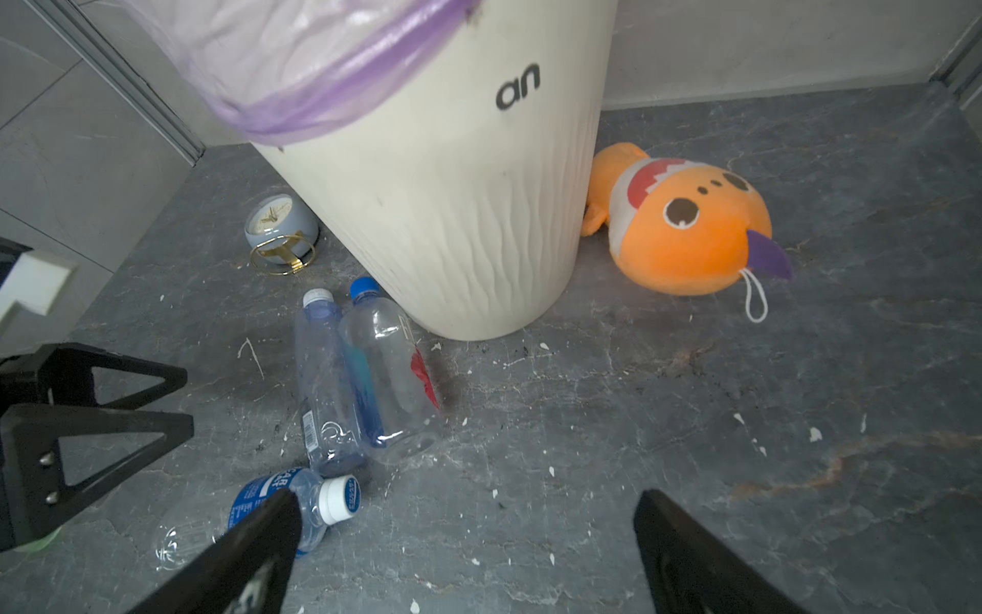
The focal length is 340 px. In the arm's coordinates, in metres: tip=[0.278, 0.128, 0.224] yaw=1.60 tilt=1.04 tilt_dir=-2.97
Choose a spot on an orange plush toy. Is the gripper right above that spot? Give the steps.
Orange plush toy: pixel (687, 218)
Where the gripper would land: (526, 525)
Gap right in the image: about 0.143 m
Gap up in the image: about 0.179 m
Image right, in the arm's axes = (cos(yaw), sin(yaw)) = (cos(1.60), sin(1.60)) = (-0.029, 1.000)
Image up, in the arm's axes = (-sin(yaw), cos(yaw)) = (-1.000, -0.029)
Move = gap right * image right + gap up * image up = 0.143 * (-0.029, 1.000) + 0.179 * (-1.000, -0.029) = (-0.183, 0.138) m
New position = tip + move = (0.278, 0.128) + (-0.183, 0.138) = (0.095, 0.266) m
Length of the move = sqrt((-0.183)^2 + 0.138^2) = 0.229 m
Lined up (within 0.02 m)? 0.229 >= 0.02, so no
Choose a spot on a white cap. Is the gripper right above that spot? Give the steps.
White cap: pixel (339, 497)
Where the gripper would land: (526, 525)
Gap right in the image: about -0.140 m
Gap up in the image: about 0.018 m
Image right, in the arm's axes = (cos(yaw), sin(yaw)) = (cos(1.60), sin(1.60)) = (-0.029, 1.000)
Image up, in the arm's axes = (-sin(yaw), cos(yaw)) = (-1.000, -0.029)
Move = gap right * image right + gap up * image up = -0.140 * (-0.029, 1.000) + 0.018 * (-1.000, -0.029) = (-0.014, -0.141) m
New position = tip + move = (0.278, 0.128) + (-0.014, -0.141) = (0.264, -0.013) m
Length of the move = sqrt((-0.014)^2 + (-0.141)^2) = 0.142 m
Lined up (within 0.02 m)? 0.142 >= 0.02, so no
